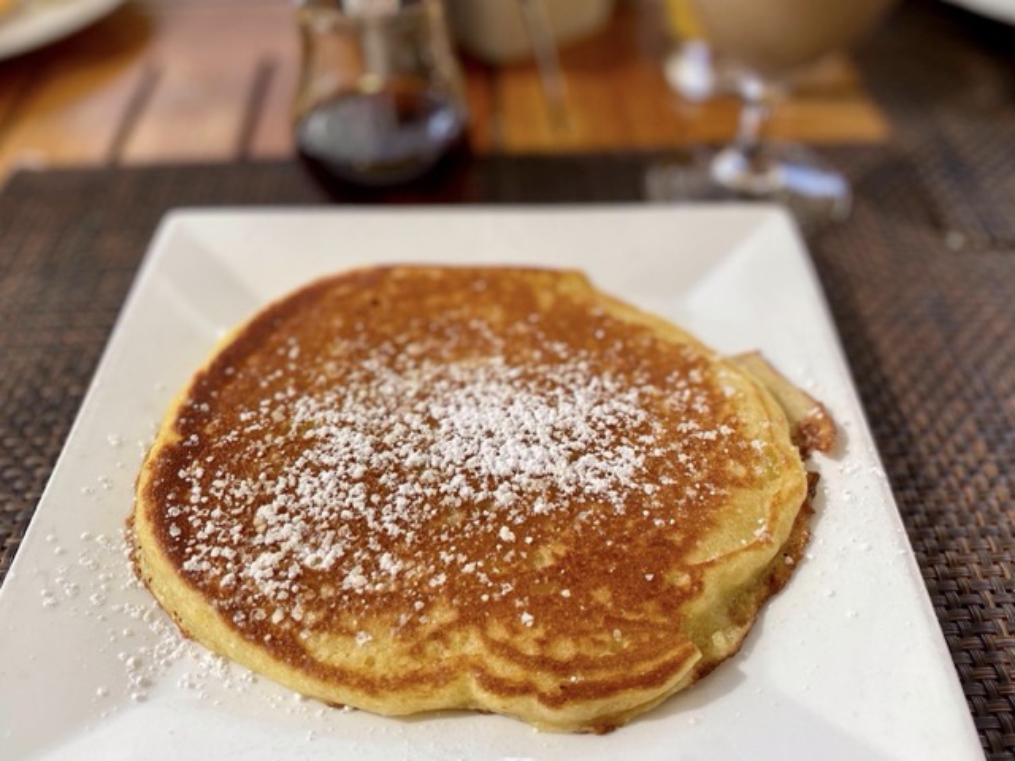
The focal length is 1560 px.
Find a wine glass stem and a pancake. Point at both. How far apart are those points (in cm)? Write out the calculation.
Wine glass stem: pixel (752, 116), depth ≈ 59.2 cm
Pancake: pixel (470, 500), depth ≈ 41.2 cm
Difference across the image ≈ 16.8 cm
Depth difference = 59.2 - 41.2 = 18.0 cm
Total distance = √(difference across the image² + depth difference²) = √(16.8² + 18.0²) = 24.6 cm
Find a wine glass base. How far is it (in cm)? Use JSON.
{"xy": [755, 181], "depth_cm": 59.1}
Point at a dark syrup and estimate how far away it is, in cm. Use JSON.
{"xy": [381, 135], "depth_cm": 54.7}
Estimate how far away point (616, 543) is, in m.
0.405
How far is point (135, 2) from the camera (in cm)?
72.1
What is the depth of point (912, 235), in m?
0.558
